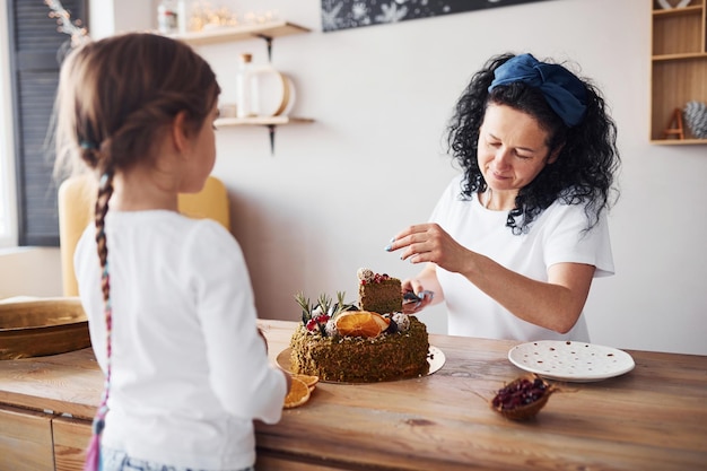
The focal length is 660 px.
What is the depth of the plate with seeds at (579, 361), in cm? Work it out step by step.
Edge pixels: (508, 358), (634, 364)
Real span ≈ 28.7 cm
Span in the image = √((634 − 508)² + (364 − 358)²) = 126 px
Distance = focal length × real span ÷ span in the image = 660 × 28.7 ÷ 126 = 150.3 cm
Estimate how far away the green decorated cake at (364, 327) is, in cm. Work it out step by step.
Edge pixels: (290, 343), (429, 344)
Real span ≈ 30.2 cm
Span in the image = √((429 − 290)² + (344 − 343)²) = 139 px
Distance = focal length × real span ÷ span in the image = 660 × 30.2 ÷ 139 = 143.4 cm
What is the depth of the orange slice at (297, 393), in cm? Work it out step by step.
Edge pixels: (299, 379), (290, 408)
Real span ≈ 6.1 cm
Span in the image = √((299 − 290)² + (408 − 379)²) = 30 px
Distance = focal length × real span ÷ span in the image = 660 × 6.1 ÷ 30 = 134.2 cm
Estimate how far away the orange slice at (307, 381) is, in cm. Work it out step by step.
Edge pixels: (291, 377), (319, 381)
Real span ≈ 5.7 cm
Span in the image = √((319 − 291)² + (381 − 377)²) = 28 px
Distance = focal length × real span ÷ span in the image = 660 × 5.7 ÷ 28 = 134.4 cm
